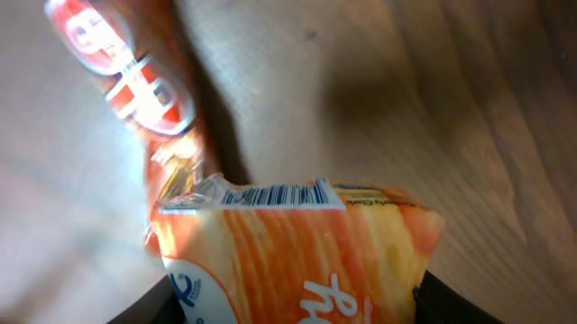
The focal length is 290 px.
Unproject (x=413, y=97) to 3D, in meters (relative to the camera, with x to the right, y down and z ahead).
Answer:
(0.059, -0.030, 0.136)

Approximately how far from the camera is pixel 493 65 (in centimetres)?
12.6

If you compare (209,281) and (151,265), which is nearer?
(209,281)

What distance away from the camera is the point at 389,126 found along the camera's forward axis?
14.4cm

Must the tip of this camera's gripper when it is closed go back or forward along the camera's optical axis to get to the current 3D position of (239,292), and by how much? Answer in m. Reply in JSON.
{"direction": "back", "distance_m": 0.034}

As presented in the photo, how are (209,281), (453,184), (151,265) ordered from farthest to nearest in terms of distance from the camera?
(151,265)
(453,184)
(209,281)

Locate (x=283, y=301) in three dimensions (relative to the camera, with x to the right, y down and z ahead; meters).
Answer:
(0.000, 0.029, 0.061)

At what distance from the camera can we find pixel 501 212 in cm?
15.9

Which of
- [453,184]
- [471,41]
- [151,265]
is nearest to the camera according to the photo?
[471,41]

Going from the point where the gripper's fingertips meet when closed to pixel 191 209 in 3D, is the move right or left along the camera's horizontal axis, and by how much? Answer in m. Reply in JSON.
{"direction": "left", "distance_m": 0.019}

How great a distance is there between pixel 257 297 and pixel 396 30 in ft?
0.39

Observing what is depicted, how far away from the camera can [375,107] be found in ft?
0.46

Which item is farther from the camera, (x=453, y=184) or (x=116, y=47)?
(x=453, y=184)

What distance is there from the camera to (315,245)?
59 millimetres

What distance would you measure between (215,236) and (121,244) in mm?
180

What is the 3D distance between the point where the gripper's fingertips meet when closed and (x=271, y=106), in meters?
0.08

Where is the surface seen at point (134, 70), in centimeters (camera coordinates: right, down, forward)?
(-6.6, -4.0, 12.8)

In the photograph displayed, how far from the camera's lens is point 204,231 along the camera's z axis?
59mm

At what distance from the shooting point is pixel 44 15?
13.6 centimetres

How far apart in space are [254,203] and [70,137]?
6.29 inches

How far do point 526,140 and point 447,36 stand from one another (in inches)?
2.61

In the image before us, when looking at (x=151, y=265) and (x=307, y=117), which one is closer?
(x=307, y=117)

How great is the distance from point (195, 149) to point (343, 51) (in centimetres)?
8.8

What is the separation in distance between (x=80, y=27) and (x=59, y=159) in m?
0.09

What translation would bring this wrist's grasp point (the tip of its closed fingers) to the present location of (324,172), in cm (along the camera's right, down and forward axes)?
(2.1, -2.9, 6.5)

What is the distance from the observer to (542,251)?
16.8 centimetres

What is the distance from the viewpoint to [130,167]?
0.17 meters
